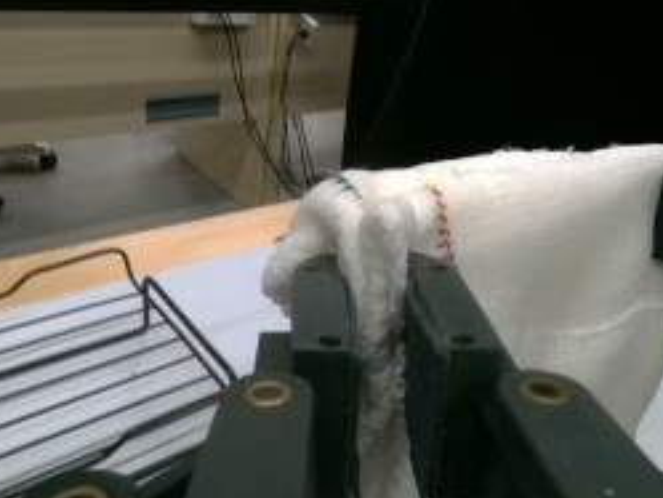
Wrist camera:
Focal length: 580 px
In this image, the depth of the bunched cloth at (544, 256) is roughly 5 inches.
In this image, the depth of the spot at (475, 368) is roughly 3 inches.
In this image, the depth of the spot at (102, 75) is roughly 54 inches.
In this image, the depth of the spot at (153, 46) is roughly 55 inches.
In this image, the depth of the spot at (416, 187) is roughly 4 inches.
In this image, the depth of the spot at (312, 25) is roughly 63 inches.
